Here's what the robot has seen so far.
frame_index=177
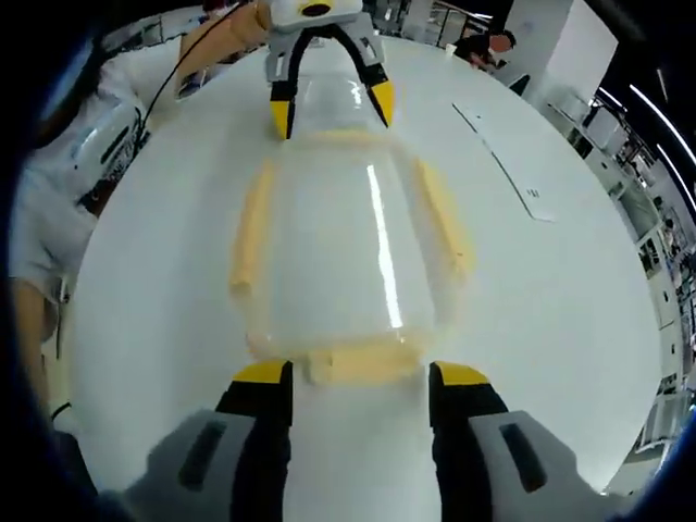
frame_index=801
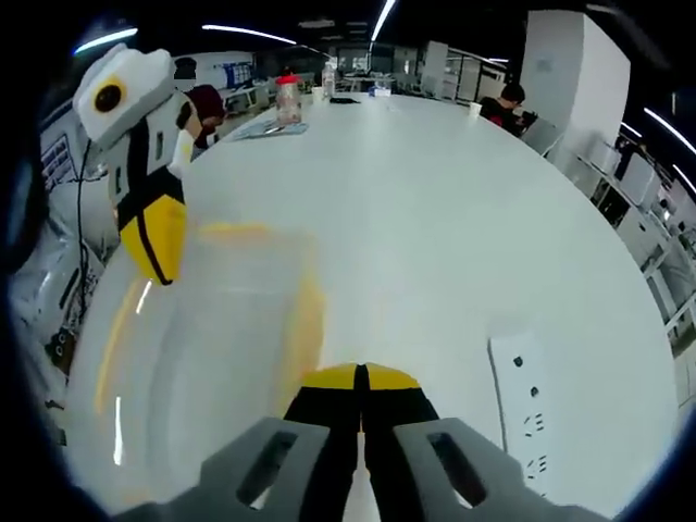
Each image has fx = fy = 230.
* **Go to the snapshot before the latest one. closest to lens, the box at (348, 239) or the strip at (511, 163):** The box.
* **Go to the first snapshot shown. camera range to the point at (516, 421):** 5 centimetres.
